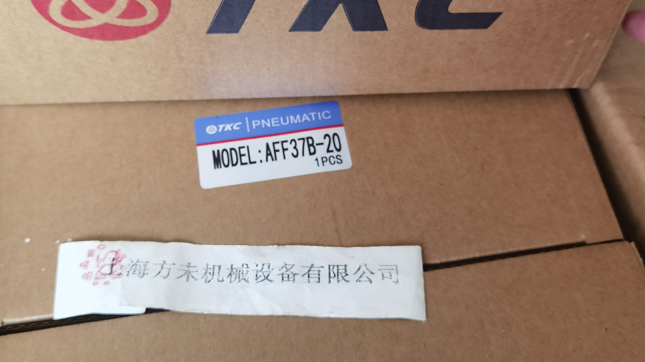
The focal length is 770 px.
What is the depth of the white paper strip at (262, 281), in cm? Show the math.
Edge pixels: (56, 278), (424, 281)
True size ≈ 19.7 cm
Size in the image = √((424 − 56)² + (281 − 278)²) = 368 px
Depth = focal length × true size / size in the image = 770 × 19.7 / 368 = 41.2 cm
